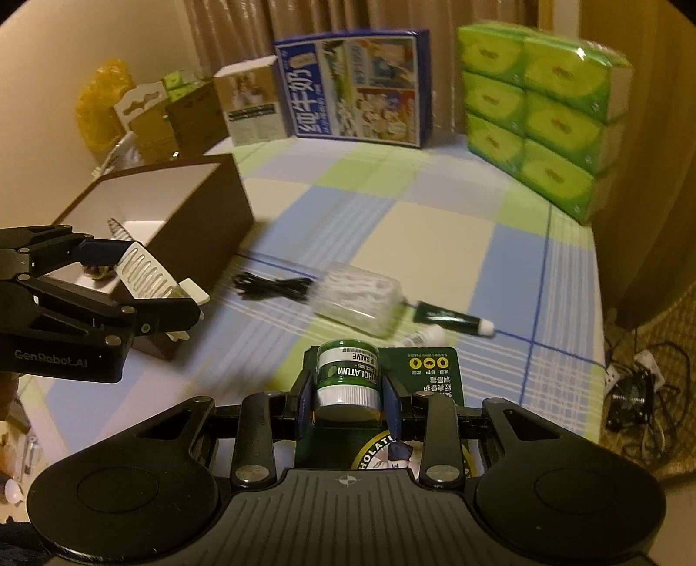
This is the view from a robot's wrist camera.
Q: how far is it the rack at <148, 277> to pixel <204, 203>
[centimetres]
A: Roughly 19.5 cm
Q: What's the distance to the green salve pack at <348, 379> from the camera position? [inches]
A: Roughly 5.1 in
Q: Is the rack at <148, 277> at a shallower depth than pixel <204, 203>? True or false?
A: True
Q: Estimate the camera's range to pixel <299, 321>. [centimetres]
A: Roughly 34.6 cm
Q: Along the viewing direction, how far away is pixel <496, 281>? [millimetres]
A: Roughly 346 mm
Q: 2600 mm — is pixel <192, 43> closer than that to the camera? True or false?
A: True
